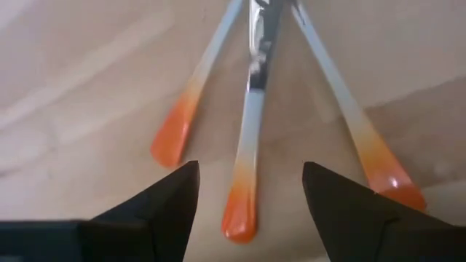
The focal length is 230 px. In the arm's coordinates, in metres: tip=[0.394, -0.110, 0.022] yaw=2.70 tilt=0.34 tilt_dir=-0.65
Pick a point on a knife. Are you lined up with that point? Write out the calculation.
Knife: pixel (240, 215)
Spot straight below the gripper: (265, 149)
Error right in the image ~ -0.013 m
Error up in the image ~ -0.044 m
Image right, in the arm's axes = (cos(yaw), sin(yaw)) = (cos(2.70), sin(2.70)) = (-0.904, 0.427)
Image up, in the arm's axes = (-sin(yaw), cos(yaw)) = (-0.427, -0.904)
Move = error right * image right + error up * image up = -0.013 * (-0.904, 0.427) + (-0.044) * (-0.427, -0.904) = (0.031, 0.034) m
Target = tip + move = (0.394, -0.110) + (0.031, 0.034) = (0.425, -0.076) m
Distance to move = sqrt(0.031**2 + 0.034**2) = 0.046 m
Lined up (within 0.02 m)? 0.046 >= 0.02, so no
